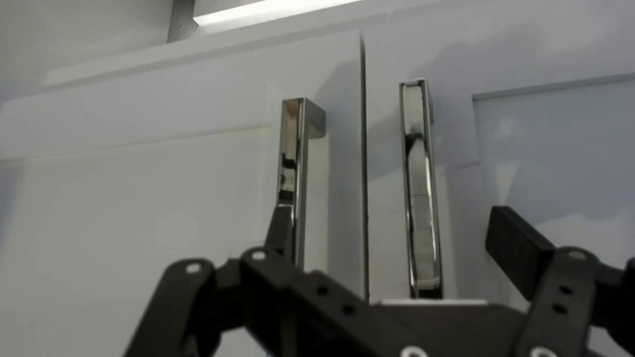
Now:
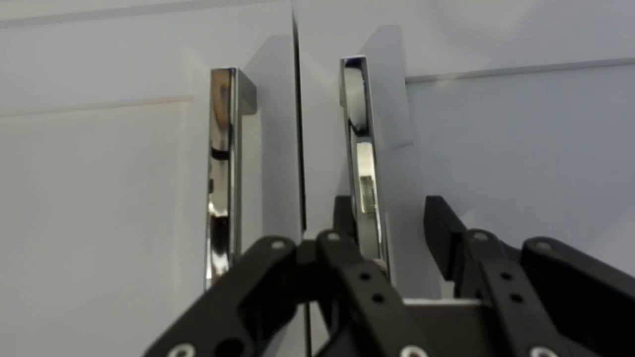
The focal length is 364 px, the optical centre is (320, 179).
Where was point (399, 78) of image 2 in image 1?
[466, 96]
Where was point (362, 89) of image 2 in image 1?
[421, 110]
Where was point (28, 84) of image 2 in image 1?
[144, 119]
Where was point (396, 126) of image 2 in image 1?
[458, 146]
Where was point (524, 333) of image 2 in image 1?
on the gripper
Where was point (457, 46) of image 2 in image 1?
[529, 59]
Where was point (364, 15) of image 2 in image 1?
[428, 36]
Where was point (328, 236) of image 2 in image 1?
on the gripper
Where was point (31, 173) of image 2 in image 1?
[143, 191]
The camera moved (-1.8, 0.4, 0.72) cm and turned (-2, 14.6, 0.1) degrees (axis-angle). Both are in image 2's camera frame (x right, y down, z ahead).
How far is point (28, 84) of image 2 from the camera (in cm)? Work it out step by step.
Same point in image 1: (144, 119)
Lens distortion: small
Without the rotation = (144, 119) rotated by (2, -14.6, -0.1) degrees = (8, 94)
Disparity in x = 8 − 28 = -20 px
Pixels from centre = 8 − 320 = -312 px
Depth = (focal length × move right − pixels from centre × move ahead) ÷ disparity = (364 × (-1.8) − (-312) × 0.72) ÷ (-20) = (-655.2 − (-224.64)) ÷ (-20) = -430.56 ÷ (-20) = 21.5 cm
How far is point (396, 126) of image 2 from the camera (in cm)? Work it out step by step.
Same point in image 1: (458, 146)
Lens distortion: small
Without the rotation = (458, 146) rotated by (2, -14.6, -0.1) degrees = (360, 135)
Disparity in x = 360 − 396 = -36 px
Pixels from centre = 360 − 320 = 40 px
Depth = (focal length × move right − pixels from centre × move ahead) ÷ disparity = (364 × (-1.8) − 40 × 0.72) ÷ (-36) = (-655.2 − 28.8) ÷ (-36) = -684 ÷ (-36) = 19.0 cm
